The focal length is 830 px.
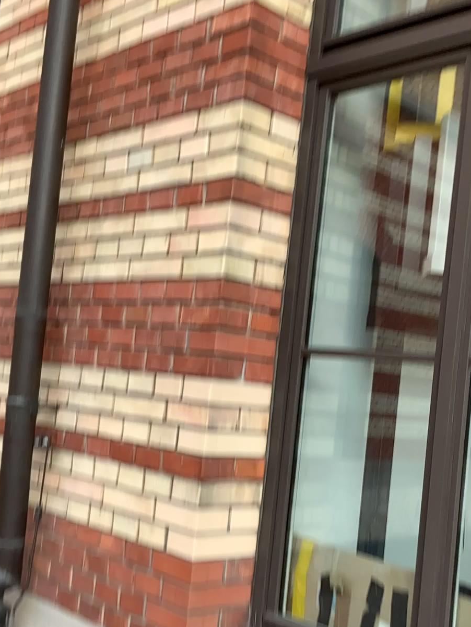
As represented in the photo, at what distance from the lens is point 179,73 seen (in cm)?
257

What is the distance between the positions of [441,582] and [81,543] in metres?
1.17

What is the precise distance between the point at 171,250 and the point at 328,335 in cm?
60

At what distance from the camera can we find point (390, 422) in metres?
2.71

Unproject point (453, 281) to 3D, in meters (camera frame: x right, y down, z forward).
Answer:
(0.53, -0.08, 2.05)

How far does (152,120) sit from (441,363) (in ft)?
3.94

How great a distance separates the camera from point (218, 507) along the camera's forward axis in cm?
231

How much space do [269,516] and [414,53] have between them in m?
1.33

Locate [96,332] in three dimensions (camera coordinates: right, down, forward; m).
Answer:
(-0.45, 0.06, 2.69)

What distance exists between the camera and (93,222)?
109 inches

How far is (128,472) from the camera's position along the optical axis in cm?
249

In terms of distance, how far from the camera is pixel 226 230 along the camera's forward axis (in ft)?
7.68

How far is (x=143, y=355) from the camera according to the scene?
8.23ft

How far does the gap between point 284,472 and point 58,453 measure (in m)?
0.83

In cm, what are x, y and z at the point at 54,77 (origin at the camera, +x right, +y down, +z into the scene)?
(-60, -77, 276)

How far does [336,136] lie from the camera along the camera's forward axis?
8.90 ft

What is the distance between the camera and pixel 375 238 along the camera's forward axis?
2658mm
